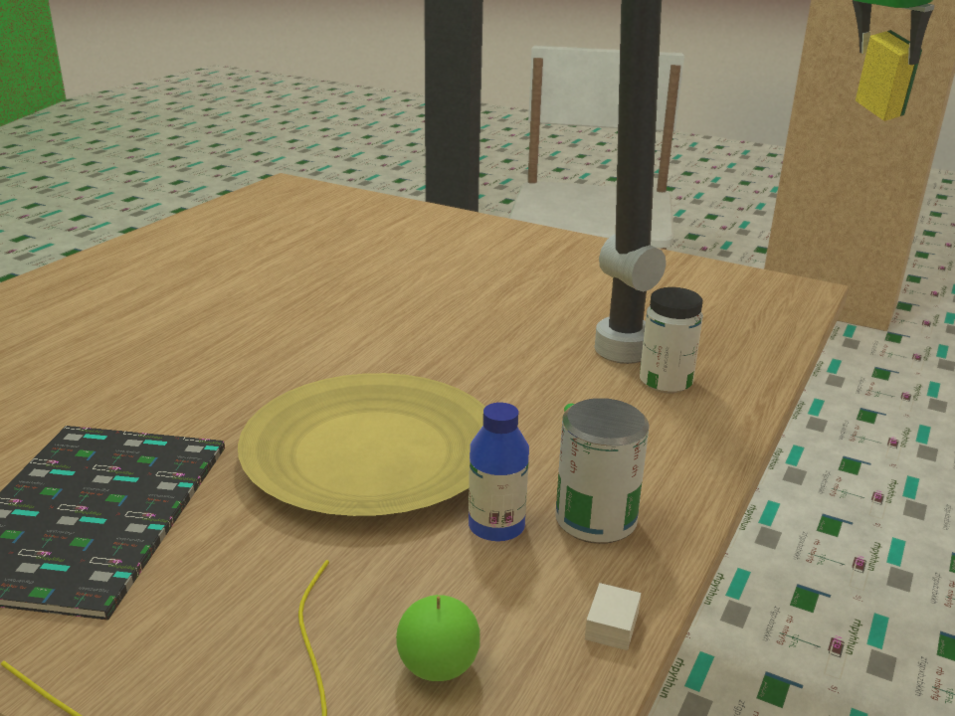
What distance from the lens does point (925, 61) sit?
2.67 metres

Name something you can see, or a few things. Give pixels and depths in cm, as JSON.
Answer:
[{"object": "book", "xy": [94, 516], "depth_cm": 84.1}, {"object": "can", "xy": [601, 469], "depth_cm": 79.6}]

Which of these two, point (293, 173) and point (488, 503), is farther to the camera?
point (293, 173)

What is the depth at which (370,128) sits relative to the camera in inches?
202.06

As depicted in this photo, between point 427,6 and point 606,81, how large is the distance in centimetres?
79.4

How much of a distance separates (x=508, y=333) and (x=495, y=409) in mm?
402

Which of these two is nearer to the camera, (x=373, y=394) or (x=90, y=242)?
(x=373, y=394)

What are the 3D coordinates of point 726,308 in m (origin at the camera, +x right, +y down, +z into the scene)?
(0.336, -0.066, 1.282)

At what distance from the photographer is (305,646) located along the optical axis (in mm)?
721

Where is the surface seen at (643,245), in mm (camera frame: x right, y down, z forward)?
(188, -128, 1078)

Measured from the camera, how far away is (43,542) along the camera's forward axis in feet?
2.65

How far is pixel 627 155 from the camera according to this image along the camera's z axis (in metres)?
1.03

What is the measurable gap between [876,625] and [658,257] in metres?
1.16

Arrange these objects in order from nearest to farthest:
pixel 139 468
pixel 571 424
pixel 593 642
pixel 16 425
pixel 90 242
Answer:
pixel 593 642 → pixel 571 424 → pixel 139 468 → pixel 16 425 → pixel 90 242

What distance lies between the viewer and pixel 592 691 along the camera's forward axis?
68.9 cm

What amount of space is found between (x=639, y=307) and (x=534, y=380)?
152 millimetres

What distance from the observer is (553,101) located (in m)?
2.71

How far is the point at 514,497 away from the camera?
2.690ft
